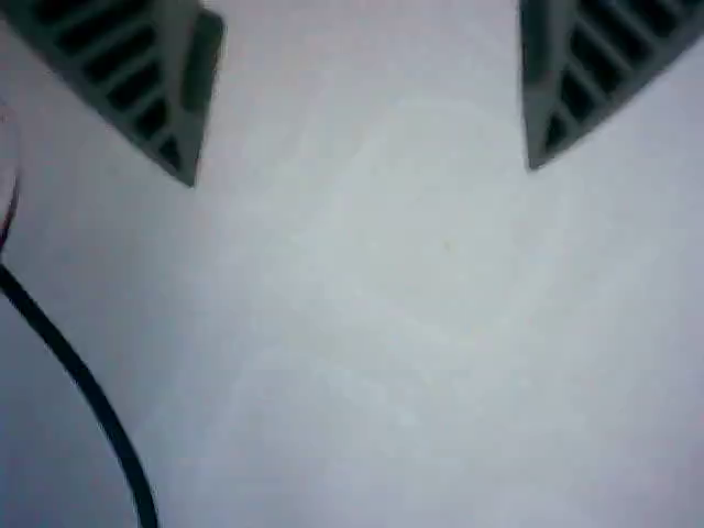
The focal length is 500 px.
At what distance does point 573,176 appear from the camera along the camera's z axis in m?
0.268

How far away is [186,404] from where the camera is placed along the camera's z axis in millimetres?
251

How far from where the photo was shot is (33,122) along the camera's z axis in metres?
0.226

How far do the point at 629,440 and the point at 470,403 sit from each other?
0.334 ft

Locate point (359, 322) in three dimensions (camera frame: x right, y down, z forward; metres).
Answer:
(0.010, 0.034, 0.260)

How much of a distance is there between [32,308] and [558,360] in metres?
0.270

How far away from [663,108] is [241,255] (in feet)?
0.784

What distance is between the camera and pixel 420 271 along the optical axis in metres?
0.261

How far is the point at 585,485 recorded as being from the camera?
0.289 meters

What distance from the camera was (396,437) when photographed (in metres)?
0.269

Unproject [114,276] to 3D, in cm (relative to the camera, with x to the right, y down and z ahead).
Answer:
(-10.7, 0.9, 24.0)

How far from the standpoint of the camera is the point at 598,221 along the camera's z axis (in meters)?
0.273

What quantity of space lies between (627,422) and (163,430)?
0.256 meters

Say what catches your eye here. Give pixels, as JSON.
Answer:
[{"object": "black cable", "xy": [78, 374]}]

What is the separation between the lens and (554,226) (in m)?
0.269
